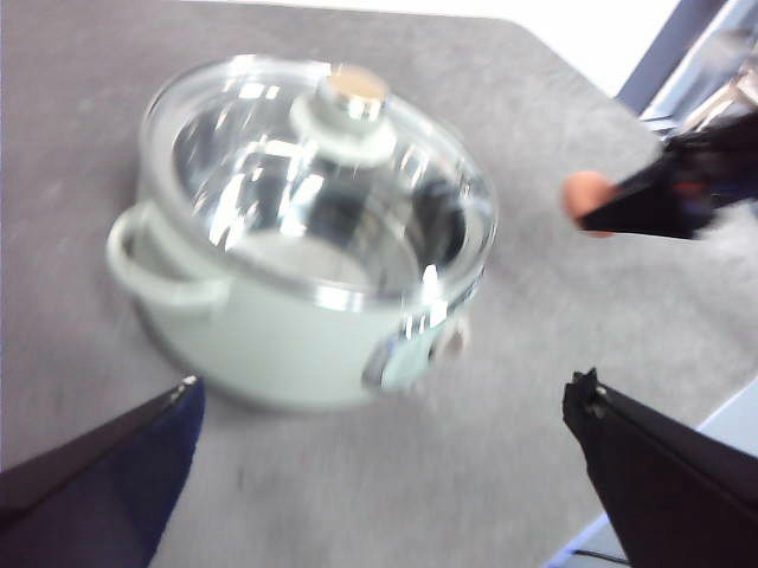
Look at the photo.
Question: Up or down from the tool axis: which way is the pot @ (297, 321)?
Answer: down

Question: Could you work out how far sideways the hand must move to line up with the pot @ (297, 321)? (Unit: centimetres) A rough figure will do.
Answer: 5 centimetres to the left

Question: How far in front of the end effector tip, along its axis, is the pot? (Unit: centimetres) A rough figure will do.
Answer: approximately 16 centimetres

